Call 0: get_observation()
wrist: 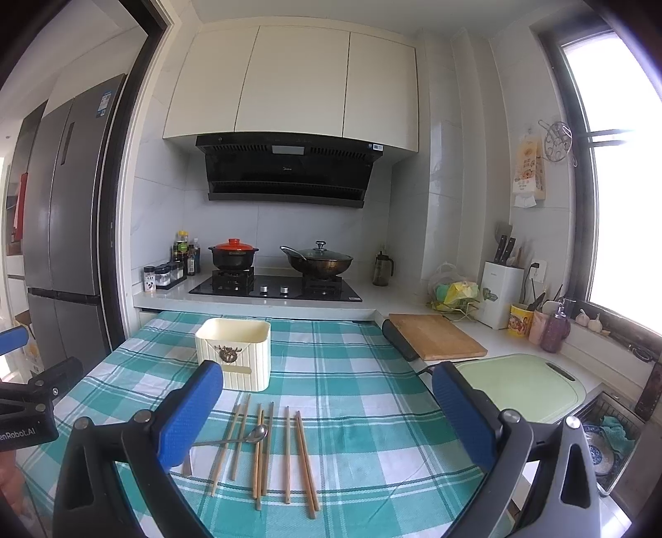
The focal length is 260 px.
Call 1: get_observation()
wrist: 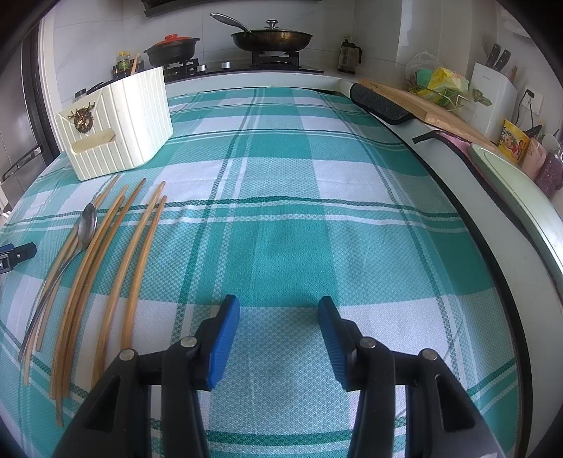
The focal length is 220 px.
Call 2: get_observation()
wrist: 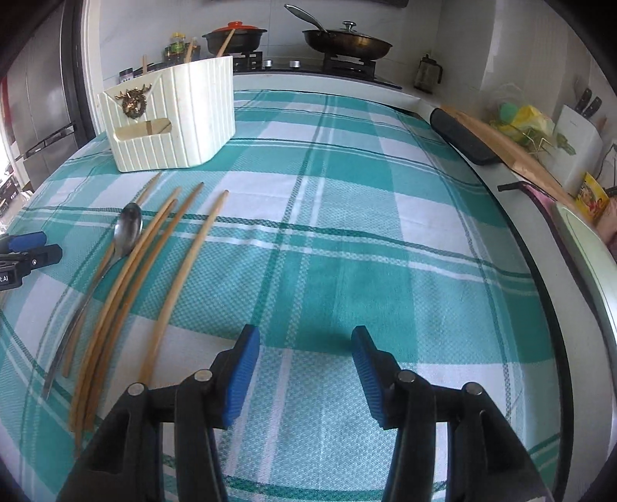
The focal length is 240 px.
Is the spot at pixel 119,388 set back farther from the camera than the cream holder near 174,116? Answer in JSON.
{"answer": false}

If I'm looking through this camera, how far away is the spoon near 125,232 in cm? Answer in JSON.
{"answer_cm": 15.1}

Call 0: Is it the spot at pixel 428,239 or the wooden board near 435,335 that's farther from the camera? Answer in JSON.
{"answer": "spot at pixel 428,239"}

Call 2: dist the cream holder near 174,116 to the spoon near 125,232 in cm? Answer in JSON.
{"answer_cm": 13.1}

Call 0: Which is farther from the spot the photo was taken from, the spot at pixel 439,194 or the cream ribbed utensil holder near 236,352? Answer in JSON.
{"answer": "spot at pixel 439,194"}

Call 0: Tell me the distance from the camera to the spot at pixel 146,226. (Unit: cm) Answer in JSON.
{"answer_cm": 93.1}

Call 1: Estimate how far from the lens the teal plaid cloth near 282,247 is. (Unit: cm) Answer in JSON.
{"answer_cm": 15.2}

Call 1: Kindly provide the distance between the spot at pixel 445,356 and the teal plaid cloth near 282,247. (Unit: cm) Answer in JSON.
{"answer_cm": 14.1}

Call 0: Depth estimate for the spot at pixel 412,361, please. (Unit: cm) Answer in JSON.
{"answer_cm": 63.8}

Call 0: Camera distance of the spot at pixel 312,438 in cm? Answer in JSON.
{"answer_cm": 39.9}

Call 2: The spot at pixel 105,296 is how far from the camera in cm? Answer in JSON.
{"answer_cm": 12.9}

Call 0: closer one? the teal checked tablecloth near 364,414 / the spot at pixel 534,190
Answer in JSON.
{"answer": "teal checked tablecloth near 364,414"}

